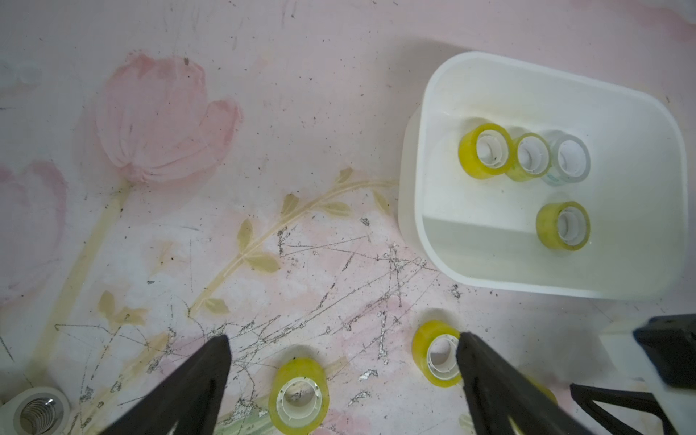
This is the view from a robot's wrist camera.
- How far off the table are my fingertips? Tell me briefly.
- I'd estimate 13 cm.
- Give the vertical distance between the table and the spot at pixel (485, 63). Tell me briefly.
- It's 6 cm up.
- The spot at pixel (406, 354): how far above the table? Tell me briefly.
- It's 0 cm up.
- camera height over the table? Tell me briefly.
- The camera is at 22 cm.
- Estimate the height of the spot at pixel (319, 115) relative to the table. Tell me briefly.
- Its height is 0 cm.
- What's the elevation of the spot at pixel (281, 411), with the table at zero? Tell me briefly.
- Its height is 2 cm.
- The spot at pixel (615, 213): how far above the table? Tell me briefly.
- Its height is 2 cm.
